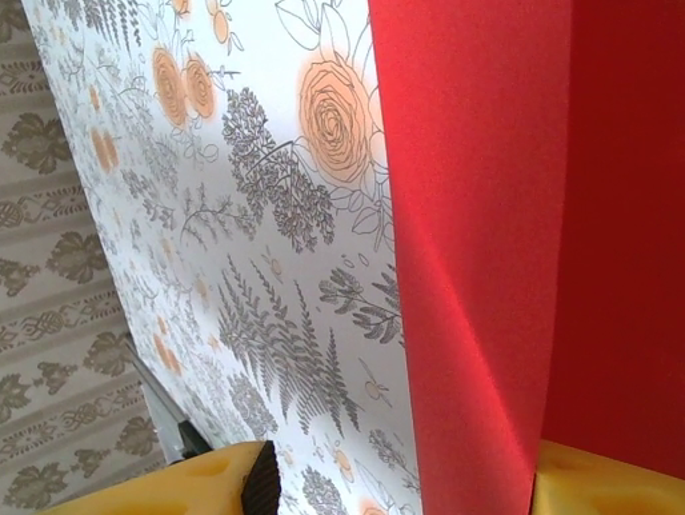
Q: How far is it, along the gripper's heading, from the fingertips to the red paper at <679, 143>?
A: 1.8cm
Q: What lateral correction lines the TCP up with the red paper at <679, 143>?
A. right by 4.9cm
B. left by 4.9cm
A: A.
Q: Please tell me how far I should go up or down in the gripper frame to center on the red paper at <679, 143>.
A. down by 5.3cm
B. up by 5.3cm
A: B.
